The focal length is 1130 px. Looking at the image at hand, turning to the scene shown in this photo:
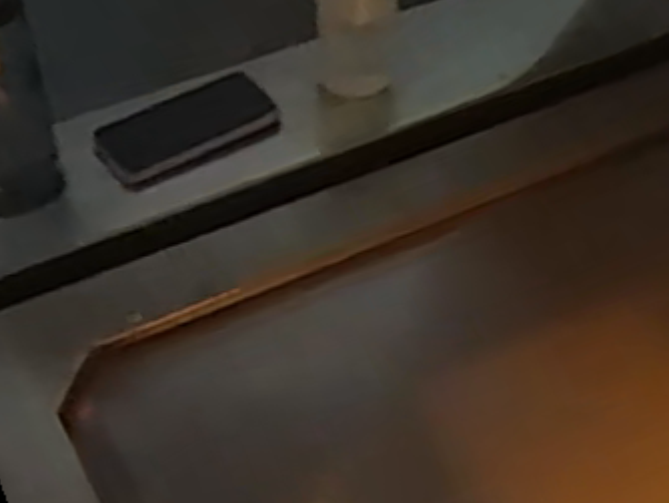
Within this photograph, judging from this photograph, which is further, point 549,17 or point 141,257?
point 549,17

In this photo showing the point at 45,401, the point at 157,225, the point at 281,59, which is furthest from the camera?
the point at 281,59

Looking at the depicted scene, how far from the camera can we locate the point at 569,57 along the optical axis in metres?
1.076

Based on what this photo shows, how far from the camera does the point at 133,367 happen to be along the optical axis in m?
0.875

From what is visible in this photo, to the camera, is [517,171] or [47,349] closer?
[47,349]

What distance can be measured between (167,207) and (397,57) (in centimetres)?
24.5

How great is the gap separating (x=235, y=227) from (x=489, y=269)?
222mm

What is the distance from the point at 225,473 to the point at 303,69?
1.170ft

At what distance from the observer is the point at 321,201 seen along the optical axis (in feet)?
3.098

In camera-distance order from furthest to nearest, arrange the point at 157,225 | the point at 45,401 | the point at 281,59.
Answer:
1. the point at 281,59
2. the point at 157,225
3. the point at 45,401

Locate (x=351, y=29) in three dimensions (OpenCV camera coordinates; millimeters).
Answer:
(15, -194, 987)

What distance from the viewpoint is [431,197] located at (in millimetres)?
954

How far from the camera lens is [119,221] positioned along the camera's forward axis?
3.074 ft

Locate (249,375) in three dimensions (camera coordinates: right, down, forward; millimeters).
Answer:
(-70, 103, 937)

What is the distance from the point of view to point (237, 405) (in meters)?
0.943

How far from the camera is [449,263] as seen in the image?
0.959 m

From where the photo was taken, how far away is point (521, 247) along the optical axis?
964mm

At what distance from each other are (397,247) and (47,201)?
0.292m

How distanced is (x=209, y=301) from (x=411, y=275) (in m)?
0.178

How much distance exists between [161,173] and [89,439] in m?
0.225

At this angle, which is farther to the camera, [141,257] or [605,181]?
[605,181]

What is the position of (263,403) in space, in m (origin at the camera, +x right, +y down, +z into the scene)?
(-0.060, 0.128, 0.952)

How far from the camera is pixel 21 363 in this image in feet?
2.737
